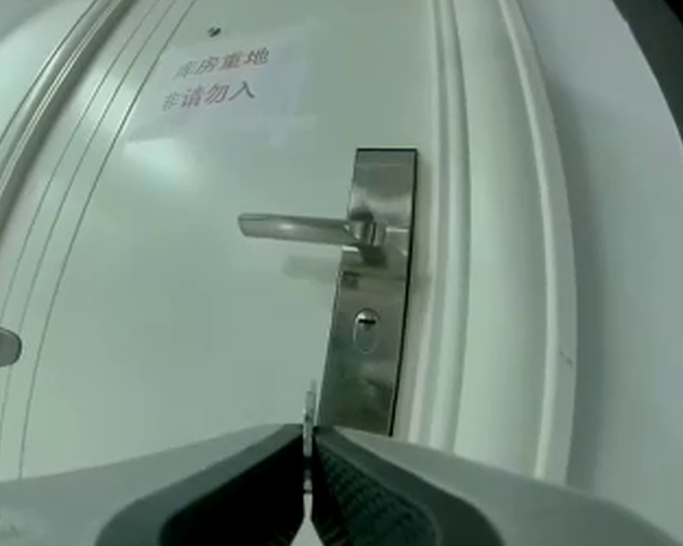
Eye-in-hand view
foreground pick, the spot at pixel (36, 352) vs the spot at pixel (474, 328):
The spot at pixel (474, 328)
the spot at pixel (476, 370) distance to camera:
25.1 cm
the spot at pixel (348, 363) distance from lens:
30.3 cm
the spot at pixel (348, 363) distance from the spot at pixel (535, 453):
17.2 cm
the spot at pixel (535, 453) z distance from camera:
21.3 cm
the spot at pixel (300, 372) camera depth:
31.5 cm
